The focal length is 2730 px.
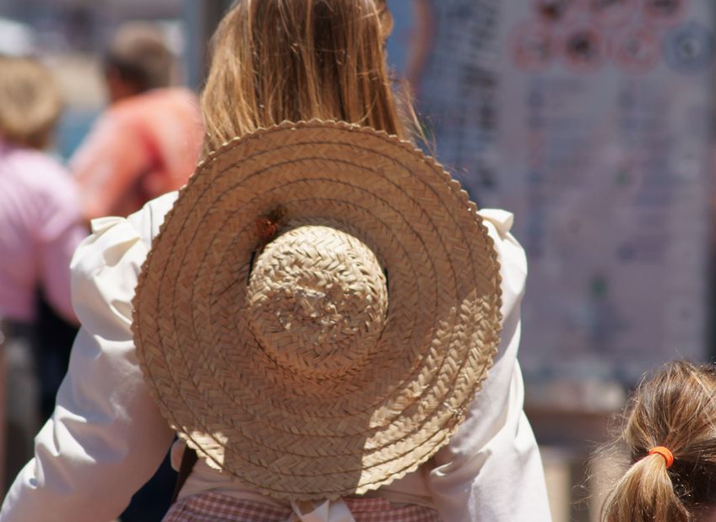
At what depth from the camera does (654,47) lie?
797 cm

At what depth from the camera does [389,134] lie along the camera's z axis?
3.48 metres

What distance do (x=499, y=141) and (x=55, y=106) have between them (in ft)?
4.38

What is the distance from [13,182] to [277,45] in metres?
4.19

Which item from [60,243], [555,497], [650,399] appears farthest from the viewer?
[555,497]

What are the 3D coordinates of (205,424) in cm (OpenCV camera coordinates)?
(-19, 21, 348)

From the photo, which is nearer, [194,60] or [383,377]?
[383,377]

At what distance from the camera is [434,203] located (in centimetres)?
347

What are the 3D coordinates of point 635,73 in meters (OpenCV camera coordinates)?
(0.81, -0.55, 8.00)

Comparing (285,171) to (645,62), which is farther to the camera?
(645,62)

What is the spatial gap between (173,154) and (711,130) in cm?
180

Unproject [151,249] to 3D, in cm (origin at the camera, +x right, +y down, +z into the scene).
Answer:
(-26, -1, 347)

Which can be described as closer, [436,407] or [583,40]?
[436,407]

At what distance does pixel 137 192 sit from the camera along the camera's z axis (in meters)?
8.78

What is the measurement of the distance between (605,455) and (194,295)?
566 mm

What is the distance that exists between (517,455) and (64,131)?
2574 inches

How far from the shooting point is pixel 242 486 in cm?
353

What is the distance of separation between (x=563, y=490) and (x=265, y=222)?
8972 mm

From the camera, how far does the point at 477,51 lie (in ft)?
26.2

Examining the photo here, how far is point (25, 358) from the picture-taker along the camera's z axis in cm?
782

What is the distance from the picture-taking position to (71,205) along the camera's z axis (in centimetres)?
778

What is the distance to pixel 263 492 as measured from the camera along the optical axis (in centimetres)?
342

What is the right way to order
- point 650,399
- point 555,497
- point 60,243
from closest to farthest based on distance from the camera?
point 650,399
point 60,243
point 555,497
